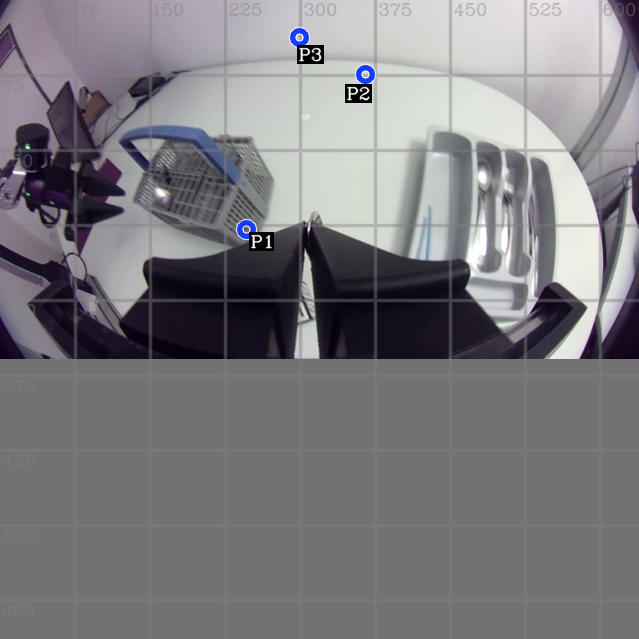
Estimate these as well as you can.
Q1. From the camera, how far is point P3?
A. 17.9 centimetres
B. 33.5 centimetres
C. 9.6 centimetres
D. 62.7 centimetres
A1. D.

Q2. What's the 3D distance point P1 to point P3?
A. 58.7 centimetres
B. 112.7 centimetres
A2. A.

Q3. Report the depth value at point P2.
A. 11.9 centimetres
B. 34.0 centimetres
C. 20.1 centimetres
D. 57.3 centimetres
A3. D.

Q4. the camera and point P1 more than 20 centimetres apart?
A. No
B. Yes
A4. B.

